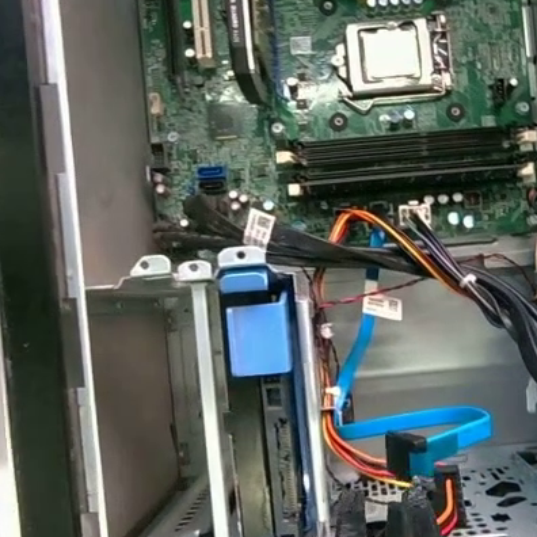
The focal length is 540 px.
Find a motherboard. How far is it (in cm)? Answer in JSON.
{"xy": [312, 94], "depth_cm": 33.9}
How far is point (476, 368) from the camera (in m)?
0.359
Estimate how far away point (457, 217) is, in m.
0.334
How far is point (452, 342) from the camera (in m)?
0.359
